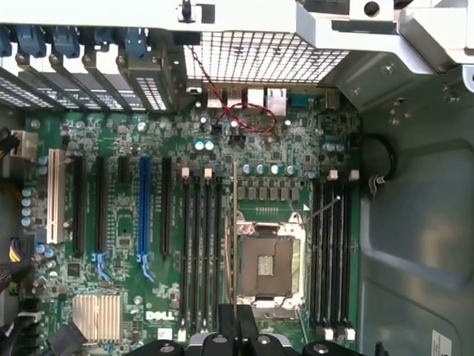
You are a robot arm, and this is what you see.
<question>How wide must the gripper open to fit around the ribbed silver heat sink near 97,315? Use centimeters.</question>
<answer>It's about 4.5 cm across.</answer>
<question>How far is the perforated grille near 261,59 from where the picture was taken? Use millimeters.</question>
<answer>It's about 225 mm away.</answer>
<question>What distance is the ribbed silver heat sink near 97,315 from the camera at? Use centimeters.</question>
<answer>30.3 cm.</answer>
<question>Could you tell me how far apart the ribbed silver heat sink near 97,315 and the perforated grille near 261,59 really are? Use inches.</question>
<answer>Roughly 10.4 in.</answer>
